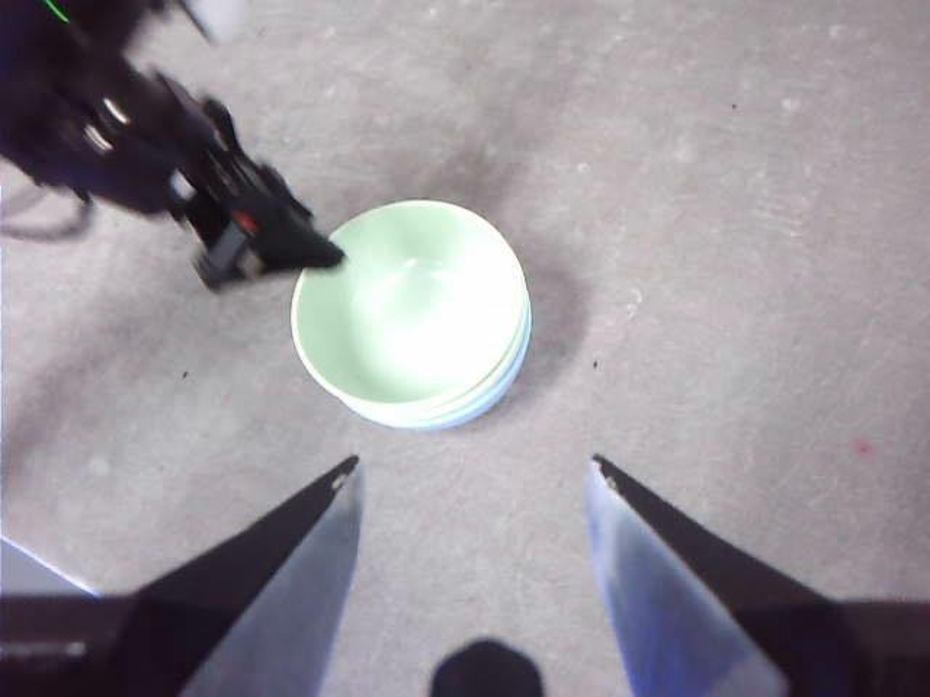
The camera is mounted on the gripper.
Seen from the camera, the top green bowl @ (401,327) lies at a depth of 44.4 cm.
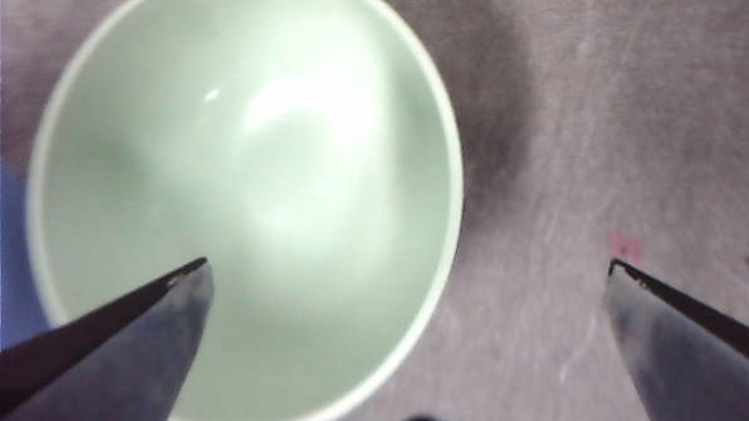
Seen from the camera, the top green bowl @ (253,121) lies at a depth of 22.2 cm.
